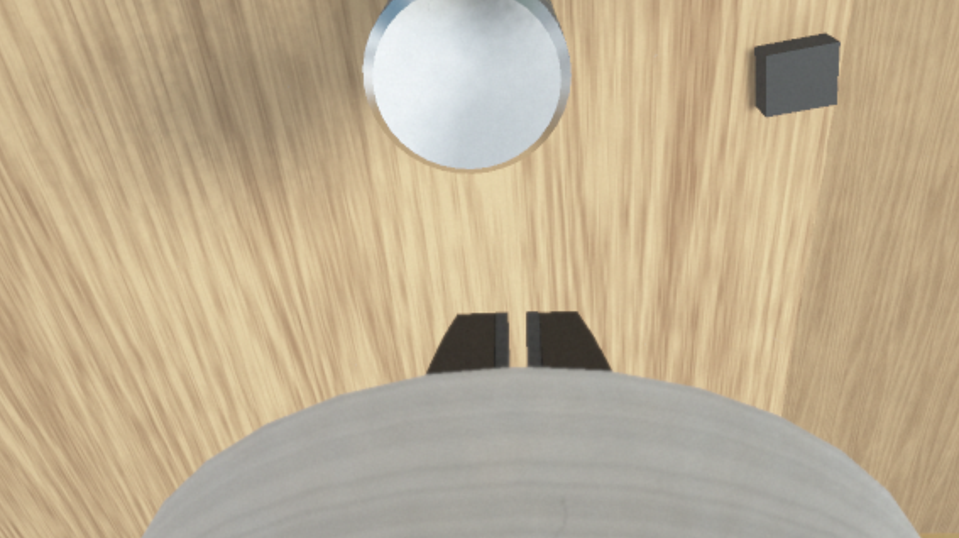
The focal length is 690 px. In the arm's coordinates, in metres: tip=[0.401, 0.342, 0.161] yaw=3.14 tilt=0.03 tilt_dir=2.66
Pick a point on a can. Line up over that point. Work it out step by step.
Can: pixel (467, 56)
Where the gripper would land: (502, 82)
Offset right in the image ≈ -0.012 m
Offset up in the image ≈ 0.010 m
Image right, in the arm's axes = (cos(yaw), sin(yaw)) = (cos(3.14), sin(3.14)) = (-1.000, 0.002)
Image up, in the arm's axes = (-sin(yaw), cos(yaw)) = (-0.002, -1.000)
Move = offset right * image right + offset up * image up = -0.012 * (-1.000, 0.002) + 0.010 * (-0.002, -1.000) = (0.012, -0.010) m
Goal = tip + move = (0.401, 0.342) + (0.012, -0.010) = (0.413, 0.332) m
Length of the move = sqrt(0.012^2 + (-0.010)^2) = 0.016 m
Lined up before the move (within 0.02 m)? 0.016 < 0.02, so yes
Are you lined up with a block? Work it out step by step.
Block: pixel (797, 75)
Where the gripper would land: (502, 82)
Offset right in the image ≈ 0.146 m
Offset up in the image ≈ -0.033 m
Image right, in the arm's axes = (cos(yaw), sin(yaw)) = (cos(3.14), sin(3.14)) = (-1.000, 0.002)
Image up, in the arm's axes = (-sin(yaw), cos(yaw)) = (-0.002, -1.000)
Move = offset right * image right + offset up * image up = 0.146 * (-1.000, 0.002) + (-0.033) * (-0.002, -1.000) = (-0.146, 0.033) m
Goal = tip + move = (0.401, 0.342) + (-0.146, 0.033) = (0.255, 0.375) m
Length of the move = sqrt((-0.146)^2 + 0.033^2) = 0.150 m
Lined up (within 0.02 m)? 0.150 >= 0.02, so no
